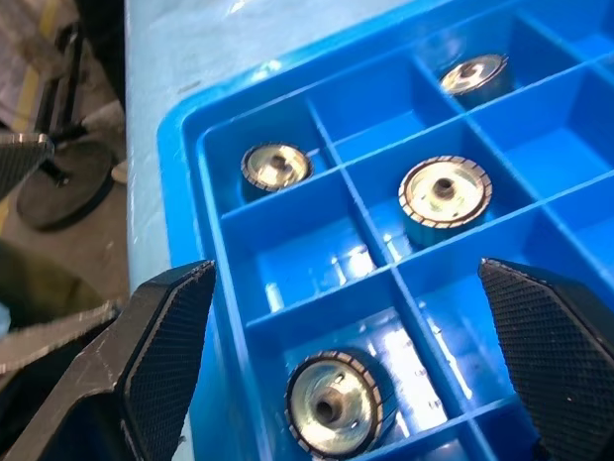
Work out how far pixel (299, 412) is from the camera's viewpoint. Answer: Roughly 12.9 cm
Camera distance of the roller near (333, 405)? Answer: Roughly 12.7 cm
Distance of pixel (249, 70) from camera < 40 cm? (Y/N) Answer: Y
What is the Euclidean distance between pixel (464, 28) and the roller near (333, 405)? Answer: Roughly 18.0 cm
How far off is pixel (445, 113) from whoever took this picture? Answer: Roughly 18.0 cm
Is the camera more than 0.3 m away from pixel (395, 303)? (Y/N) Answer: N
